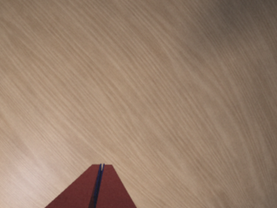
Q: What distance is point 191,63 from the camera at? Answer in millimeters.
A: approx. 200 millimeters
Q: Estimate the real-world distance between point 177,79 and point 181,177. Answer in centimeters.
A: approx. 12.5 centimeters
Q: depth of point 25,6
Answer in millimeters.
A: approx. 169 millimeters
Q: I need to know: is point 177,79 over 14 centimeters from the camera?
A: yes
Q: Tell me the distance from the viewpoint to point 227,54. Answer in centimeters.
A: approx. 20.2 centimeters
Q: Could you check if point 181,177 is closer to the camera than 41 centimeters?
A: yes
